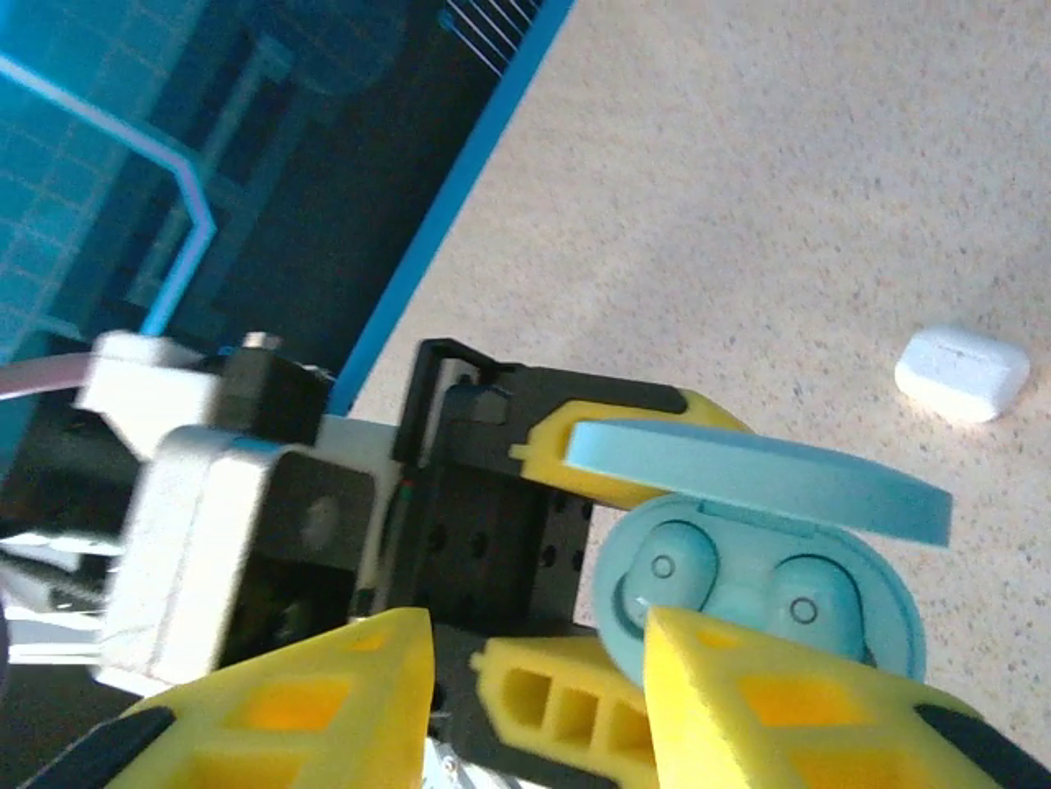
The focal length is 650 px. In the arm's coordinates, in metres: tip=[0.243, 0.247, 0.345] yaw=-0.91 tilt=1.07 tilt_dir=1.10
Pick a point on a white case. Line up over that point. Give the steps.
White case: at (966, 372)
Spot straight below the gripper: (930, 693)
Gap right in the image ~ 0.060 m
Gap up in the image ~ 0.156 m
Image right, in the arm's axes = (cos(yaw), sin(yaw)) = (cos(-0.91), sin(-0.91)) = (0.614, -0.790)
Image up, in the arm's axes = (-sin(yaw), cos(yaw)) = (0.790, 0.614)
Move = gap right * image right + gap up * image up = 0.060 * (0.614, -0.790) + 0.156 * (0.790, 0.614) = (0.160, 0.048) m
Target = tip + move = (0.243, 0.247) + (0.160, 0.048) = (0.403, 0.295) m
Length of the move = sqrt(0.160**2 + 0.048**2) = 0.167 m
Lined up to begin with (within 0.02 m)? 0.167 >= 0.02, so no
